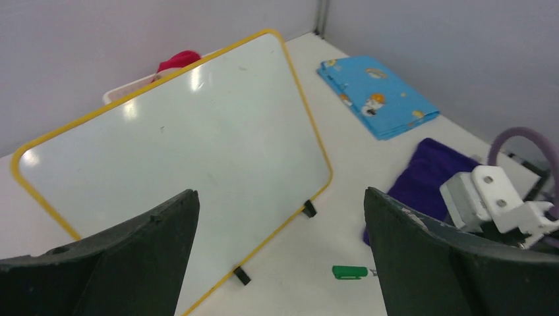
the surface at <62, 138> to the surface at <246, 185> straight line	22.0 centimeters
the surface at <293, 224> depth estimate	49.3 centimeters
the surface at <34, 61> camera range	49.8 centimeters
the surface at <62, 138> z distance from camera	28.0 centimeters
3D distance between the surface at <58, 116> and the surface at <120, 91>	14.3 centimeters
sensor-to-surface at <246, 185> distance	41.1 centimeters
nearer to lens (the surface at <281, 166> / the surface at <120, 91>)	the surface at <281, 166>
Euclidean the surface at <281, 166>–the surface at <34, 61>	47.6 centimeters
